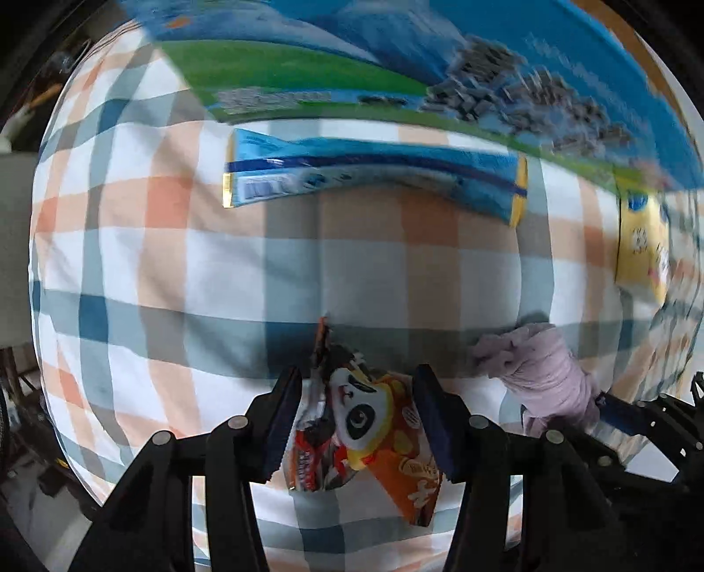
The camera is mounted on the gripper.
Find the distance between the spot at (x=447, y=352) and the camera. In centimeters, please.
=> 12.8 centimeters
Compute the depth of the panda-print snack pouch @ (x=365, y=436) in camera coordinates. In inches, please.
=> 3.4 inches
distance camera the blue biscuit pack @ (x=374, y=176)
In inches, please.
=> 4.4 inches
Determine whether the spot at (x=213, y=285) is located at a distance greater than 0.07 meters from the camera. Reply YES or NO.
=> YES
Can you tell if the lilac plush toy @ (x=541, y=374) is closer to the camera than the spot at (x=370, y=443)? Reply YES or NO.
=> NO
